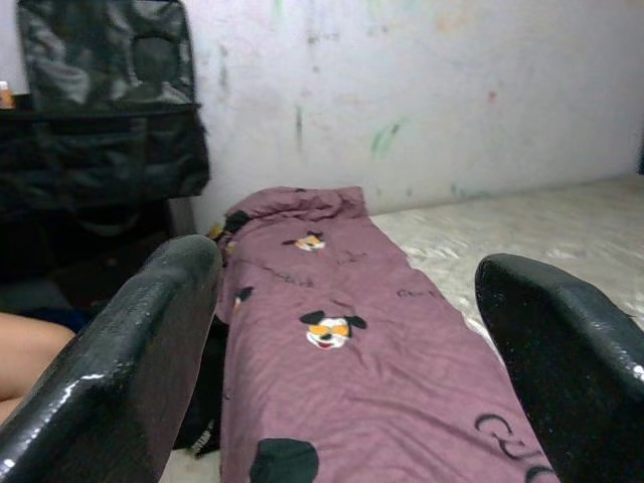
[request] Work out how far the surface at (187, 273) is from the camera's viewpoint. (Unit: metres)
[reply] 0.08
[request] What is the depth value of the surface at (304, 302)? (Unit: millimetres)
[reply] 911
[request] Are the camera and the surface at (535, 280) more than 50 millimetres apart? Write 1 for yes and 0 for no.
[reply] 1
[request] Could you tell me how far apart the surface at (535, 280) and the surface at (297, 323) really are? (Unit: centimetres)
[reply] 78
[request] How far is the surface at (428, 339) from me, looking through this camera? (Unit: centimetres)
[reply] 74
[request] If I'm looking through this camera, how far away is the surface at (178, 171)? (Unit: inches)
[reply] 38
